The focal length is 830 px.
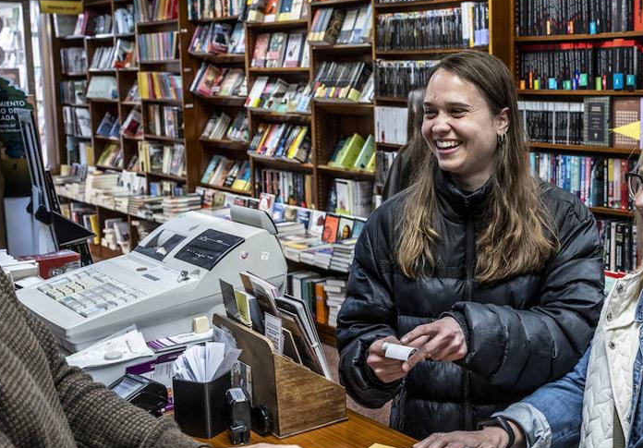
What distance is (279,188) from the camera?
691 centimetres

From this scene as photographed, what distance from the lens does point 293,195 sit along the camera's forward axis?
6.77m

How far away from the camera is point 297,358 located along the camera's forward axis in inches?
74.7

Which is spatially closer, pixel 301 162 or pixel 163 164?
pixel 301 162

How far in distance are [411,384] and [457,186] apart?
516mm

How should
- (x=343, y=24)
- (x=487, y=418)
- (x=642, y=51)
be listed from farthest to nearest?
1. (x=343, y=24)
2. (x=642, y=51)
3. (x=487, y=418)

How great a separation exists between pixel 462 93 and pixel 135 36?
22.9ft

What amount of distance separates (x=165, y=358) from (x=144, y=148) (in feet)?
21.7

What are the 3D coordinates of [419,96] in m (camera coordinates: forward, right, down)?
(3.82, 0.46, -0.59)

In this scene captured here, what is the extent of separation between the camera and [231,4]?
6.97 meters

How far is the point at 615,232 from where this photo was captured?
4.29 m

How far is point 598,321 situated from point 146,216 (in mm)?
5585

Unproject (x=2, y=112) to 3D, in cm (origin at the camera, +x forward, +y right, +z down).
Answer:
(363, -133, -47)

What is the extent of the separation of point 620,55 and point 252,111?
347 cm

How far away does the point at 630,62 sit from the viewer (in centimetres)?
407

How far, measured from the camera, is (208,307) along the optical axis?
8.13 ft

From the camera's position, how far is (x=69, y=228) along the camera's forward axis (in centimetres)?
353

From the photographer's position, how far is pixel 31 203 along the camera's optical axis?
3.64 metres

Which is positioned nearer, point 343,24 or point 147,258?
point 147,258

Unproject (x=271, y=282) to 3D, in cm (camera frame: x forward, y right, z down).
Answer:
(257, -15, 18)

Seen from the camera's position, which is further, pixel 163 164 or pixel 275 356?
pixel 163 164

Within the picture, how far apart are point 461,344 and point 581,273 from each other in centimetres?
42

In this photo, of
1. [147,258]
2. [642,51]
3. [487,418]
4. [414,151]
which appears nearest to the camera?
[487,418]
